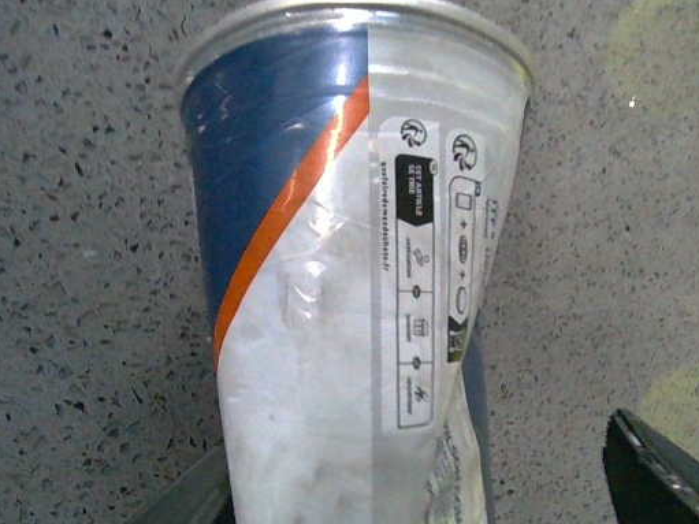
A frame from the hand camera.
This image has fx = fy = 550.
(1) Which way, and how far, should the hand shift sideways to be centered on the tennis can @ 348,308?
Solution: 13 mm to the left
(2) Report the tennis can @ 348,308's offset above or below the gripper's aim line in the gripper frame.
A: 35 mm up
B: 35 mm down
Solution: A
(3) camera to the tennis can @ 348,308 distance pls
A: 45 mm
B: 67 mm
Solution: B
